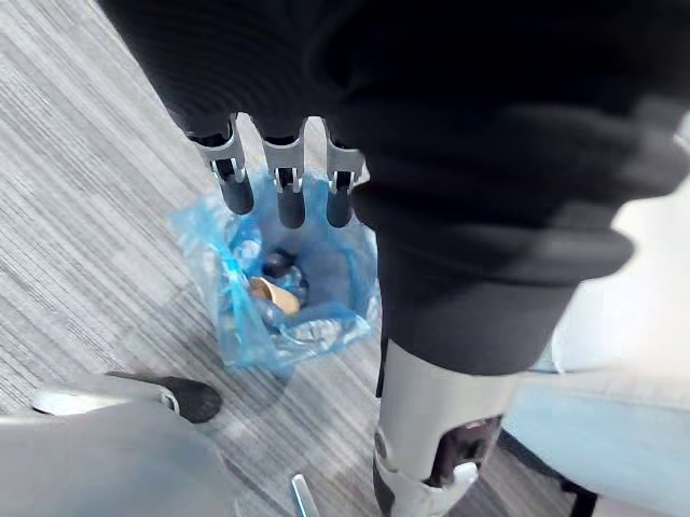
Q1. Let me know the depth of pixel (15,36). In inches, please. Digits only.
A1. 20.1

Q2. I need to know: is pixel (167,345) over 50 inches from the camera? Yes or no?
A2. no

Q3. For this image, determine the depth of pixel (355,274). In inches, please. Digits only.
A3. 19.4

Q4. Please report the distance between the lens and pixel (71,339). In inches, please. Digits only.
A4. 18.5

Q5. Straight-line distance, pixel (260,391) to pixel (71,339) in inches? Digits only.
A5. 11.2

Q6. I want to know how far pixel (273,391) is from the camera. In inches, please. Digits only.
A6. 22.3

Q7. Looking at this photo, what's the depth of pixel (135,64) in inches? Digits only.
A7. 22.7

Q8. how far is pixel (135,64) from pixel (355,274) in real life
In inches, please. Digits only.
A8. 21.5

